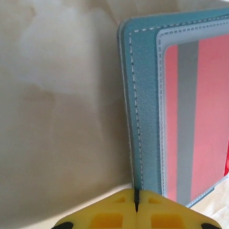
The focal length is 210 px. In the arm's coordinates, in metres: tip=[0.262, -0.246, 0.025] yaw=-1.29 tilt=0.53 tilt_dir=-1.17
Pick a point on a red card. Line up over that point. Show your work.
Red card: pixel (207, 113)
Spot straight below the gripper: (124, 185)
Error right in the picture ≈ 0.036 m
Error up in the picture ≈ 0.036 m
Picture right, in the arm's axes = (cos(yaw), sin(yaw)) = (cos(-1.29), sin(-1.29)) = (0.277, -0.961)
Picture up, in the arm's axes = (-sin(yaw), cos(yaw)) = (0.961, 0.277)
Move = error right × picture right + error up × picture up = 0.036 × (0.277, -0.961) + 0.036 × (0.961, 0.277) = (0.045, -0.025) m
Goal = tip + move = (0.262, -0.246) + (0.045, -0.025) = (0.307, -0.271) m
Distance to move = √(0.045² + (-0.025)²) = 0.051 m
Lined up already (within 0.02 m)? 0.051 ≥ 0.02, so no
